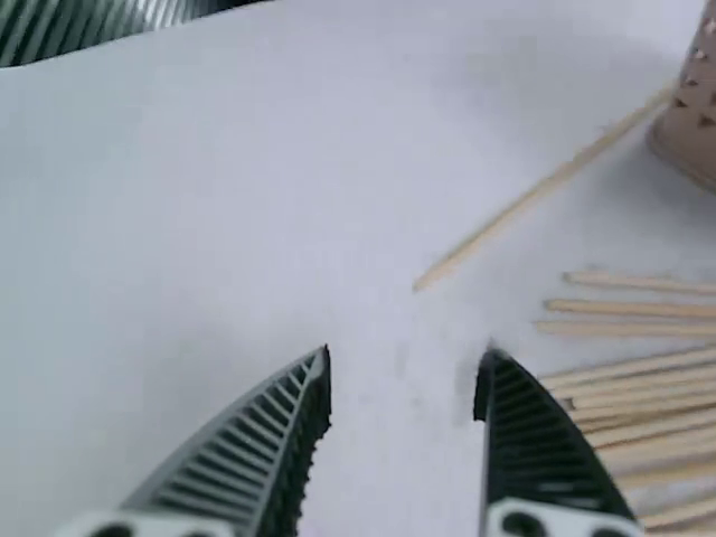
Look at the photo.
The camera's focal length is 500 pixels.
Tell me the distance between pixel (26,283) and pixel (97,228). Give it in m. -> 0.058
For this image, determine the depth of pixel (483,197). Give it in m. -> 0.272
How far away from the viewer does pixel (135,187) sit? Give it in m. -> 0.343
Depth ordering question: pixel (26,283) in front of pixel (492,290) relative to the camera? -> No.
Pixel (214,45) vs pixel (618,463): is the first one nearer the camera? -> No.
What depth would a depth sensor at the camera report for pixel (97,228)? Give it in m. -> 0.336
